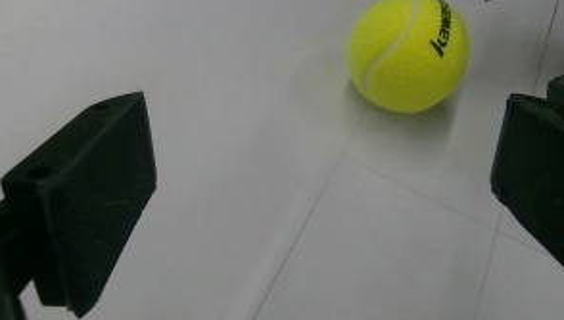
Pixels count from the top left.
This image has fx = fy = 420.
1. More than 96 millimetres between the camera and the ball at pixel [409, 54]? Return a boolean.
True
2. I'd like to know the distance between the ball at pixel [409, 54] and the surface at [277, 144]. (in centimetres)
8.6 centimetres
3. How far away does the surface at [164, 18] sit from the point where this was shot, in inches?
11.1 inches
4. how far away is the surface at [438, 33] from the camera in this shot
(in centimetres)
20.2 centimetres
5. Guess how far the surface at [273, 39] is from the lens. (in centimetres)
27.9 centimetres
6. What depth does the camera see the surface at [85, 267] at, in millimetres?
75 millimetres
